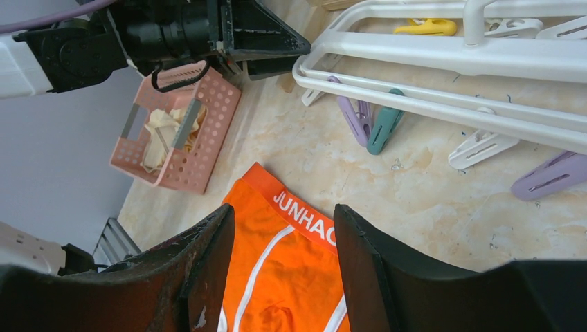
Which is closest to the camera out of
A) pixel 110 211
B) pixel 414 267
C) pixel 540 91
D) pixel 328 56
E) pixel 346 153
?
pixel 414 267

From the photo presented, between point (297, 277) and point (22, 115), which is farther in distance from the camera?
point (22, 115)

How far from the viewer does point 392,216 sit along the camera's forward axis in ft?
0.885

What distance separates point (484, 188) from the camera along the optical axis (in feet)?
0.749

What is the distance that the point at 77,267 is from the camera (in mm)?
451

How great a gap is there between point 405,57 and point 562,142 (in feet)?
0.459

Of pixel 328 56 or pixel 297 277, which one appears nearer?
pixel 297 277

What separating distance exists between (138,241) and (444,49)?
0.623m

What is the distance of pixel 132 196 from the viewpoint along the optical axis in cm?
70.2

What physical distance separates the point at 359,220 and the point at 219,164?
15.86 inches

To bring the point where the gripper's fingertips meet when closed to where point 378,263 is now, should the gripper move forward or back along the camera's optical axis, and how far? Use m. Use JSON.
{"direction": "back", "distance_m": 0.070}

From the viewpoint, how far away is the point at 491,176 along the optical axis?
228 millimetres

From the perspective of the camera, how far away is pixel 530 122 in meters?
0.175

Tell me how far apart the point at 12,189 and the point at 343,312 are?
732 mm

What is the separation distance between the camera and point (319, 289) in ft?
0.918

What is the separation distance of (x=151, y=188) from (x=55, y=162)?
228mm

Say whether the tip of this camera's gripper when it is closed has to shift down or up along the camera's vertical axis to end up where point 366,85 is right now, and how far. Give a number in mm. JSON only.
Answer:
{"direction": "up", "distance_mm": 95}

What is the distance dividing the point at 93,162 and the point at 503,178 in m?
0.800

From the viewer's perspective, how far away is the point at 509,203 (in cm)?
21.5

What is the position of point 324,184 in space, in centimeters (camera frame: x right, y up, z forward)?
(3.5, -1.8, 33.3)

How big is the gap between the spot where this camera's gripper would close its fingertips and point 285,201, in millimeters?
202

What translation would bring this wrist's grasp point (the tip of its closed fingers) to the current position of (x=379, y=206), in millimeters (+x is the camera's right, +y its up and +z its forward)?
(85, -16, 132)

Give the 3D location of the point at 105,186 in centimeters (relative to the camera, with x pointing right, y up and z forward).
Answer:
(-46.8, -4.6, 73.7)

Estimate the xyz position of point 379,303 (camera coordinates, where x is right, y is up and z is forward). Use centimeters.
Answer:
(2.2, -3.5, 7.7)

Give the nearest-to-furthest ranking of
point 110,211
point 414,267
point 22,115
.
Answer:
point 414,267
point 22,115
point 110,211

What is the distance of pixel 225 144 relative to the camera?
1.645 ft

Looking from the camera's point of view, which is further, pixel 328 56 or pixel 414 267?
pixel 328 56
